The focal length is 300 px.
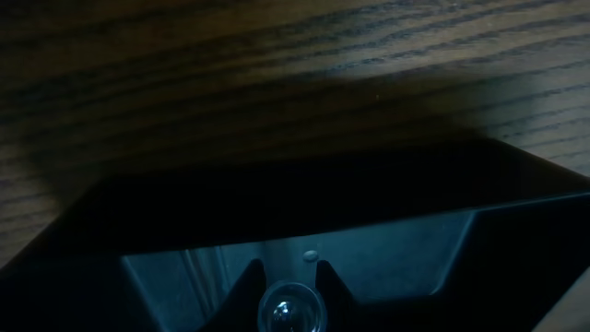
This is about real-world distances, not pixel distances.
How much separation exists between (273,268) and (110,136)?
9.1cm

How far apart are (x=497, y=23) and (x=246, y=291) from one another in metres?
0.114

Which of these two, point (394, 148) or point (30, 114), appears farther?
point (394, 148)

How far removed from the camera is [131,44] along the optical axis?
0.084m

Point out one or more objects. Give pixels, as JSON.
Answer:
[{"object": "test tube", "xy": [290, 312]}]

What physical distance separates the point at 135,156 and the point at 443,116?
0.113 meters

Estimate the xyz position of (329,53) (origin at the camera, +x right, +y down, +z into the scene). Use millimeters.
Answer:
(13, -35, 93)

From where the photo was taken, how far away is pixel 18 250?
118 mm

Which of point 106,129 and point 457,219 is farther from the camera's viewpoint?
point 457,219

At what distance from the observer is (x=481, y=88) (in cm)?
10.9

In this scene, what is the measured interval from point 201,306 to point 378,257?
0.308ft

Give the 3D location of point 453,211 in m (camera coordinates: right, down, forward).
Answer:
(0.042, 0.011, 0.075)

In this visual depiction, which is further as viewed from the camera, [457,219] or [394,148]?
[457,219]

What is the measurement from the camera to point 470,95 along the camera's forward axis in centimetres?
10.9

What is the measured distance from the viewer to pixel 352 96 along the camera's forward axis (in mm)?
102

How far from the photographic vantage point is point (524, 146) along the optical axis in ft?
0.420

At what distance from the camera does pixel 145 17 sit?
3.17 inches

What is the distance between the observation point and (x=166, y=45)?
0.279ft
